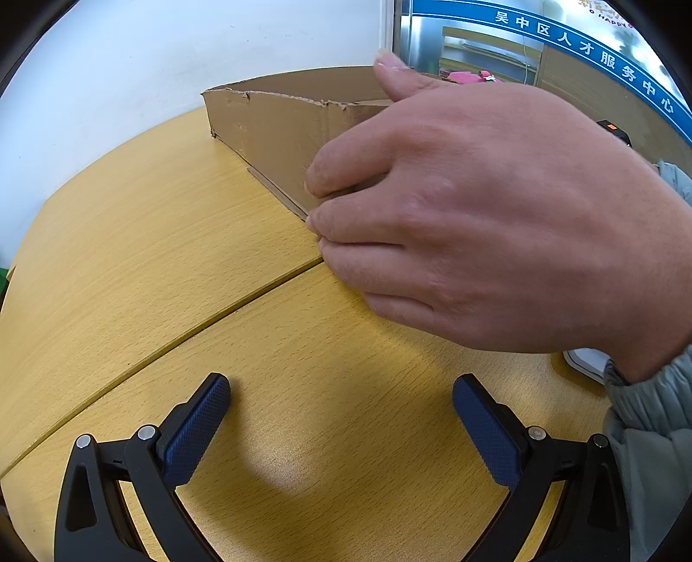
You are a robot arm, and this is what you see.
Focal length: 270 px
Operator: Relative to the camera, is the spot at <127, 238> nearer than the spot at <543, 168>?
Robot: Nope
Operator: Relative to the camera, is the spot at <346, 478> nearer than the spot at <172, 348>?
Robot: Yep
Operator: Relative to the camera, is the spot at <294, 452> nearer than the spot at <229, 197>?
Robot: Yep
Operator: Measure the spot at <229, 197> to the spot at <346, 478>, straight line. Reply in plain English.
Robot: Roughly 22.4 cm in a straight line.
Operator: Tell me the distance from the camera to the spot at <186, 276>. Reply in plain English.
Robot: That's 15.5 cm.
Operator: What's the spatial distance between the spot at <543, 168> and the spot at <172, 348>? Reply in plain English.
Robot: Straight line: 17.4 cm.
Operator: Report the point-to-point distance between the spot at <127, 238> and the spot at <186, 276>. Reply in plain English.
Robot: That's roughly 10.8 cm.
